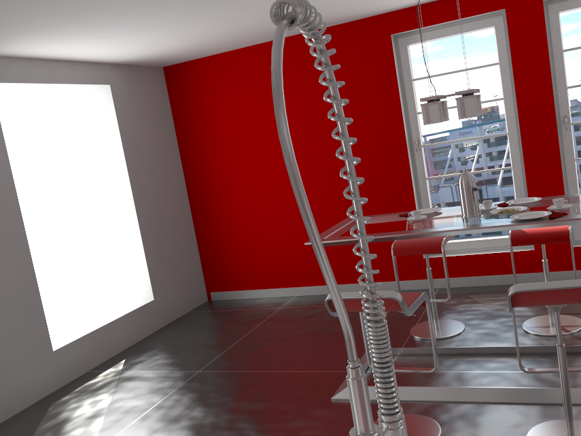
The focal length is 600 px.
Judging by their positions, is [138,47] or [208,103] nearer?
[138,47]

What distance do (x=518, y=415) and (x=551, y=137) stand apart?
2.78 m

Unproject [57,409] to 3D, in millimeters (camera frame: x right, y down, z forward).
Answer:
(-1677, 1374, 4410)

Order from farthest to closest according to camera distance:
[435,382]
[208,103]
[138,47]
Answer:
[208,103] > [138,47] > [435,382]

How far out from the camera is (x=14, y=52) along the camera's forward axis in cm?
459

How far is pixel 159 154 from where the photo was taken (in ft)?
20.6

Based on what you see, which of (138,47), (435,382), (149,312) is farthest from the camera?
(149,312)

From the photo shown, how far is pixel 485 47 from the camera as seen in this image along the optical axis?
5.26 m

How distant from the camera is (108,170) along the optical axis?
591 centimetres

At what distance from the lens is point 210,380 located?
442cm

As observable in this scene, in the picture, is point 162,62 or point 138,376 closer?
point 138,376

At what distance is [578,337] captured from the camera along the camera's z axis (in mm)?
4006

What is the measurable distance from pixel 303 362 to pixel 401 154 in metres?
2.24

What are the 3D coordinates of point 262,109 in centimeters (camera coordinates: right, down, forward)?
(-28, -110, 611)

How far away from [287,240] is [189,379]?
7.01ft

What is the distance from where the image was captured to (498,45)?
520cm

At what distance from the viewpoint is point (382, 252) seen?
5874 mm

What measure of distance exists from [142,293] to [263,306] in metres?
1.21

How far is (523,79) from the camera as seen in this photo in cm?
507

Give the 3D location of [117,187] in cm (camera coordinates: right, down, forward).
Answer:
(-168, -30, 590)

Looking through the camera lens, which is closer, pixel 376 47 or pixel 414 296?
pixel 414 296

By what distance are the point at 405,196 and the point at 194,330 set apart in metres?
2.36

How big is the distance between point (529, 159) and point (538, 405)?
8.47 ft
